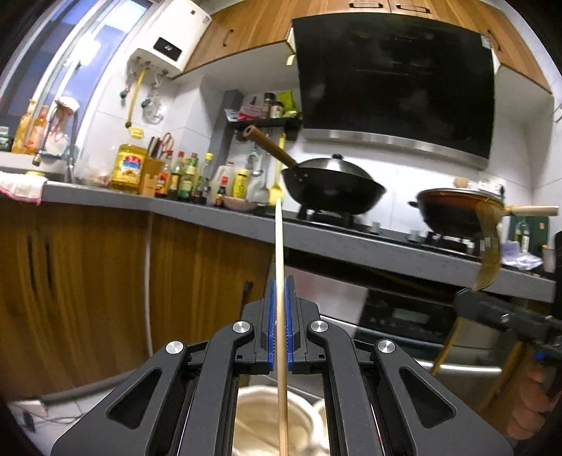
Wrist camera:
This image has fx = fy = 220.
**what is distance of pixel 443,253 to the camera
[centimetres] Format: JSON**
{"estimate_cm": 30.0}

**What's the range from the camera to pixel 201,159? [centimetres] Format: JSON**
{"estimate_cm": 115.1}

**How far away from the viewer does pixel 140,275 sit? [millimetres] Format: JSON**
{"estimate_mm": 642}

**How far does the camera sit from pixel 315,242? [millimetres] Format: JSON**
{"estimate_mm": 372}

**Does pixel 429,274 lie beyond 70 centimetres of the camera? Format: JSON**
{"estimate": false}

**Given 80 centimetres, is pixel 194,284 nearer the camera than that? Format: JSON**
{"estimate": true}

